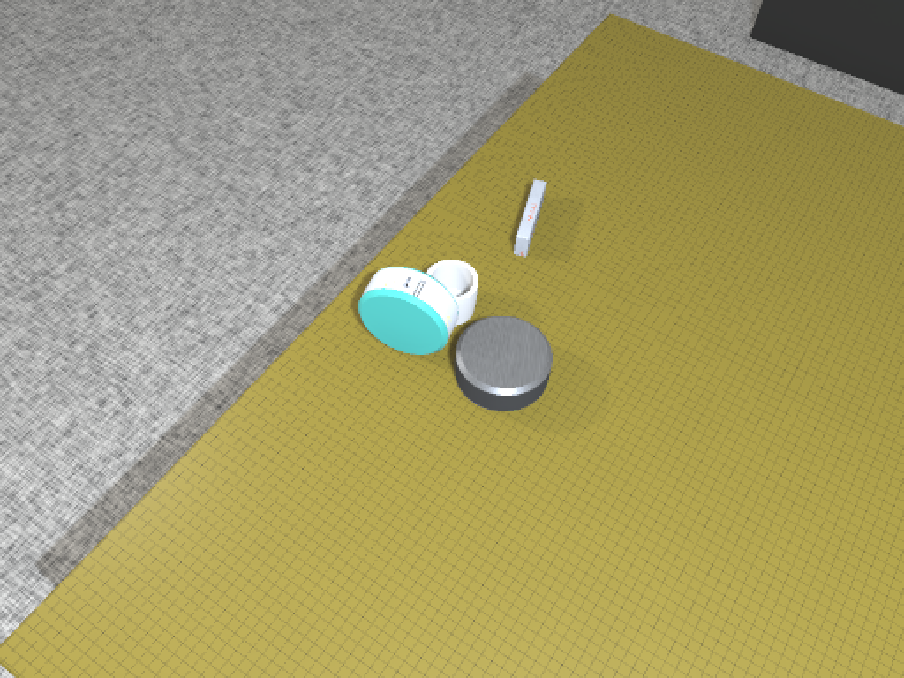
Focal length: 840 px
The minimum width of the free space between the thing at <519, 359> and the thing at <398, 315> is 8 mm.
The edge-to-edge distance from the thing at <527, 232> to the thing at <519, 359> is 101 mm.
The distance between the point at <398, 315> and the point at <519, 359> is 112 mm.
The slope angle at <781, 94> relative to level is 0°.
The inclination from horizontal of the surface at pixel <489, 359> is 0°.
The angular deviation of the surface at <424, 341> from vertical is 0°.
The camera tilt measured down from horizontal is 54°.
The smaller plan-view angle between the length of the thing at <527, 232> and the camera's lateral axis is 75°.
